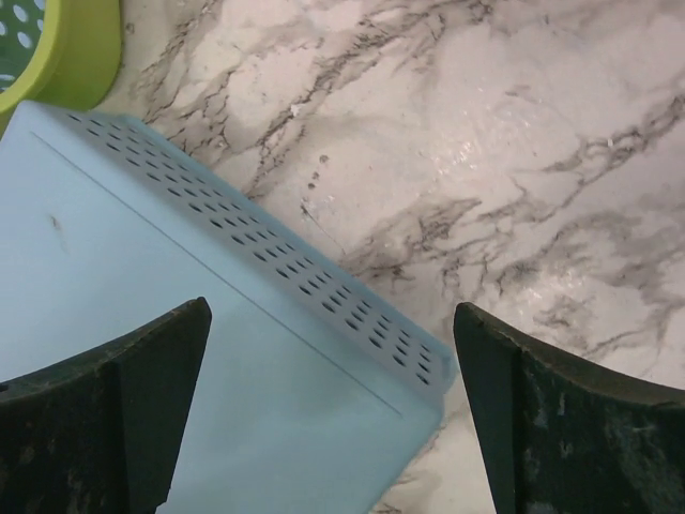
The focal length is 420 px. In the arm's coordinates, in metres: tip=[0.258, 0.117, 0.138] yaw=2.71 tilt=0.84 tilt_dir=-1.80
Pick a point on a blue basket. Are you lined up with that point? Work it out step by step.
Blue basket: at (322, 386)
Going straight down, the gripper lands at: (381, 279)
Gap right in the picture ≈ -0.015 m
Gap up in the picture ≈ -0.041 m
Picture right, in the arm's axes = (cos(yaw), sin(yaw)) = (cos(2.71), sin(2.71)) = (-0.908, 0.418)
Picture up, in the arm's axes = (-sin(yaw), cos(yaw)) = (-0.418, -0.908)
Move = gap right × picture right + gap up × picture up = -0.015 × (-0.908, 0.418) + (-0.041) × (-0.418, -0.908) = (0.031, 0.031) m
New position = tip + move = (0.258, 0.117) + (0.031, 0.031) = (0.289, 0.148) m
Distance to move = √(0.031² + 0.031²) = 0.044 m
Lined up (within 0.02 m)? 0.044 ≥ 0.02, so no
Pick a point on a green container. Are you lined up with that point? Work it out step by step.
Green container: at (60, 45)
Going straight down, the gripper lands at: (381, 279)
Gap right in the picture ≈ -0.154 m
Gap up in the picture ≈ 0.129 m
Picture right, in the arm's axes = (cos(yaw), sin(yaw)) = (cos(2.71), sin(2.71)) = (-0.908, 0.418)
Picture up, in the arm's axes = (-sin(yaw), cos(yaw)) = (-0.418, -0.908)
Move = gap right × picture right + gap up × picture up = -0.154 × (-0.908, 0.418) + 0.129 × (-0.418, -0.908) = (0.086, -0.182) m
New position = tip + move = (0.258, 0.117) + (0.086, -0.182) = (0.344, -0.065) m
Distance to move = √(0.086² + (-0.182)²) = 0.201 m
Lined up (within 0.02 m)? 0.201 ≥ 0.02, so no
